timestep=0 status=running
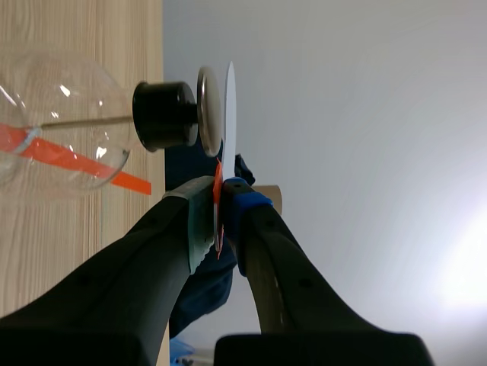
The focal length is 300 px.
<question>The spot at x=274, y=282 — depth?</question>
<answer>6.9 cm.</answer>
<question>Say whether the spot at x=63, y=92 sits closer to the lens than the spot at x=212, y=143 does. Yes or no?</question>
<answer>No.</answer>
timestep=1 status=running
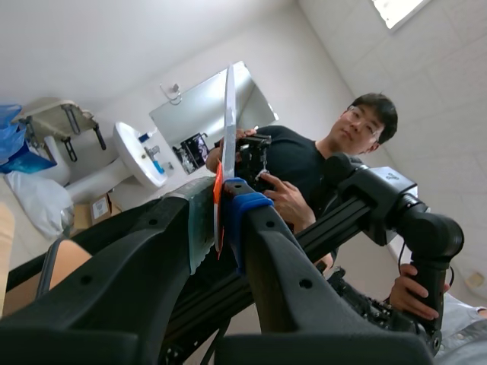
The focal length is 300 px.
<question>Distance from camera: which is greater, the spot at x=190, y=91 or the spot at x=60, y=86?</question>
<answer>The spot at x=190, y=91.</answer>
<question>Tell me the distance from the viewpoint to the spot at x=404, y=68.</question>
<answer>176.8 cm.</answer>
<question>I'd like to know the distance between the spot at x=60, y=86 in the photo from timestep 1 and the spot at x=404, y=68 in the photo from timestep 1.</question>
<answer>206.9 cm.</answer>
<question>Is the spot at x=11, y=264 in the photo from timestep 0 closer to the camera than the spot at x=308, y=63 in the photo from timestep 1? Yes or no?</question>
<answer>Yes.</answer>
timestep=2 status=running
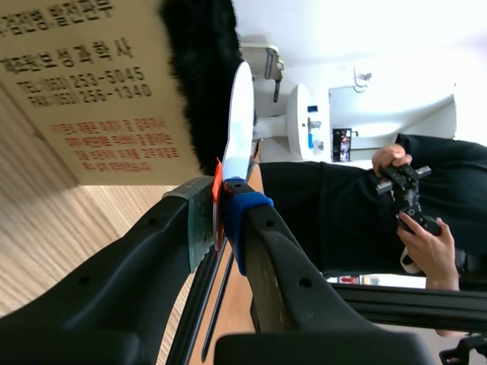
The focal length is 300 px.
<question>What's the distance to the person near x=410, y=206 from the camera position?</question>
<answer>67.0 cm.</answer>
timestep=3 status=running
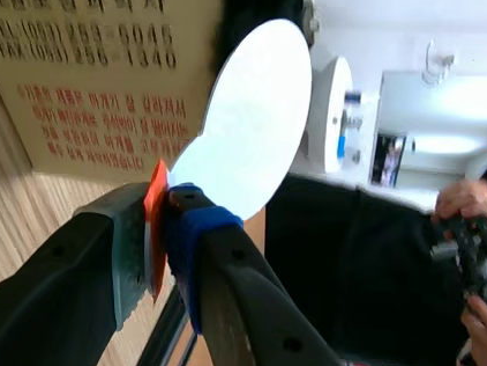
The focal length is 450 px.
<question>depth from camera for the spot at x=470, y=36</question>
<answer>225.1 cm.</answer>
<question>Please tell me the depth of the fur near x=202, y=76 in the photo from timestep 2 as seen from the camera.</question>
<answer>13.1 cm.</answer>
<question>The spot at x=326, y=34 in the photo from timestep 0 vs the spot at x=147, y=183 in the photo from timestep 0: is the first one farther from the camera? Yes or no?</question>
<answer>Yes.</answer>
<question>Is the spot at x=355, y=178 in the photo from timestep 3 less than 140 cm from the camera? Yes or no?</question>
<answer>No.</answer>
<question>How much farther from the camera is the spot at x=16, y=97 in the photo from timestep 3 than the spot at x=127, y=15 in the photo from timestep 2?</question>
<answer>6.2 cm.</answer>
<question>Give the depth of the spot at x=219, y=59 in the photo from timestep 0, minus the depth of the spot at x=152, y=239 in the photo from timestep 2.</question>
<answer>80.1 cm.</answer>
